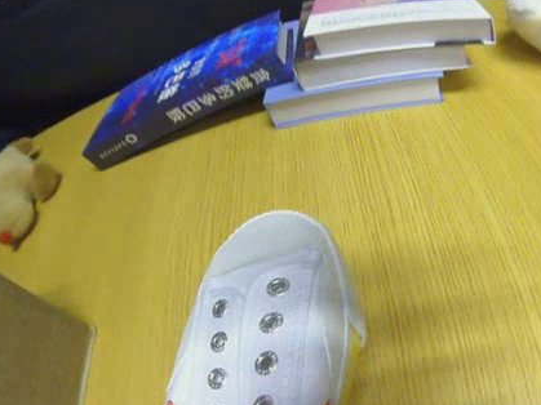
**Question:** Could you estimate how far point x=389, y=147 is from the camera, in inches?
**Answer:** 13.6 inches

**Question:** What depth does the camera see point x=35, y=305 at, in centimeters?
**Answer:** 26.4 centimeters

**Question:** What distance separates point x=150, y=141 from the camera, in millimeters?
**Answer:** 477 millimeters

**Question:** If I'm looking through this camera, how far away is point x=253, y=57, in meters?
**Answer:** 0.403 meters

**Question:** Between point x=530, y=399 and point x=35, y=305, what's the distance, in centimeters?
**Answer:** 32.2 centimeters

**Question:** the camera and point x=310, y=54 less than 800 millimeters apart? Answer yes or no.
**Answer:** Yes

